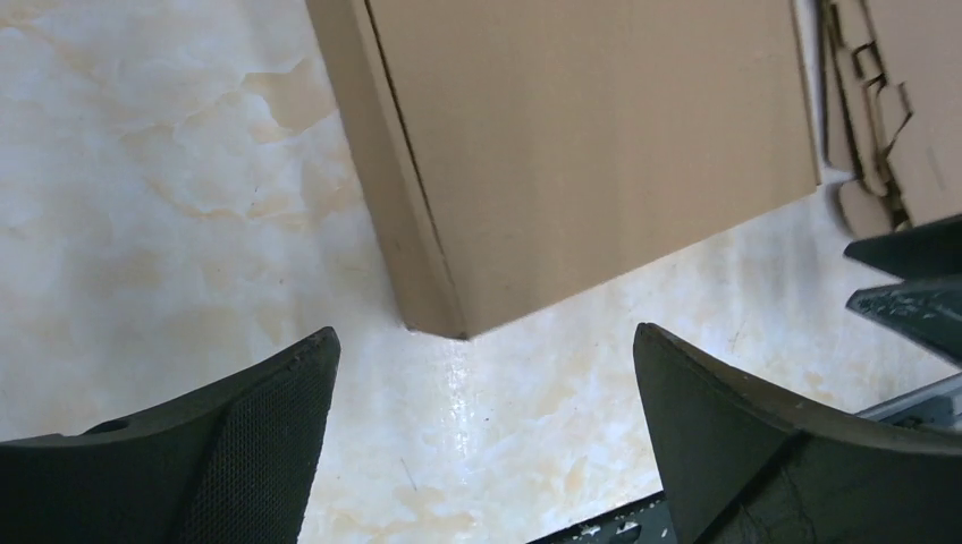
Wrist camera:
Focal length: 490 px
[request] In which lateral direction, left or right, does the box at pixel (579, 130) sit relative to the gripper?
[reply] Right
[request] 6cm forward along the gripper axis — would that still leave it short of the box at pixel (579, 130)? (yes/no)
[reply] Yes
